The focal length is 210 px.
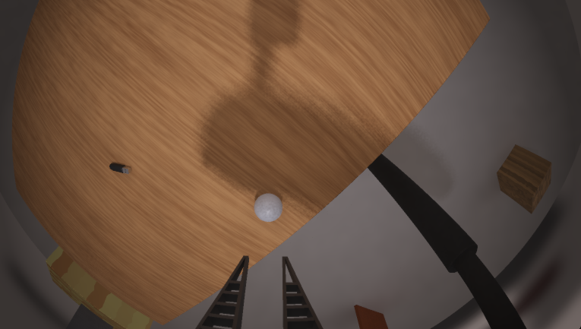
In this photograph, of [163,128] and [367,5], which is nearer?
[367,5]

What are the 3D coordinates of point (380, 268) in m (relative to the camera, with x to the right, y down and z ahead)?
(0.729, 0.837, 1.449)

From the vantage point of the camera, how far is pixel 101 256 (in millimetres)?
323

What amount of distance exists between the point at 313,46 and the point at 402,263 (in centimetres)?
180.8

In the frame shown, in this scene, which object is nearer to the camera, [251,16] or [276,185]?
[251,16]

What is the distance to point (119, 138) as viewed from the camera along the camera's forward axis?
22.3 cm

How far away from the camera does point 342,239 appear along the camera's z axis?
1.29m

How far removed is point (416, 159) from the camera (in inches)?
43.03

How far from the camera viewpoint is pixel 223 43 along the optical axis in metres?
0.19

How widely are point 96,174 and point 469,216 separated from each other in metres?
2.19

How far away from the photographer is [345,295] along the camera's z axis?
1.57 meters

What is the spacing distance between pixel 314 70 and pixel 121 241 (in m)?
0.44

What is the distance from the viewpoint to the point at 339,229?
4.119 feet

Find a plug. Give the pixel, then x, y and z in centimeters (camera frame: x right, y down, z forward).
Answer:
(120,168), at (-23.9, 0.7, 22.9)

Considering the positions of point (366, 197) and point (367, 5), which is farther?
point (366, 197)

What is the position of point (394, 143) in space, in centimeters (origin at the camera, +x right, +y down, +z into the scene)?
(56.7, -11.3, 105.0)

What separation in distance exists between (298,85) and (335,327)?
101.61 inches

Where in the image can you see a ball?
[268,207]

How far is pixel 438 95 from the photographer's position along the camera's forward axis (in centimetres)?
94.6
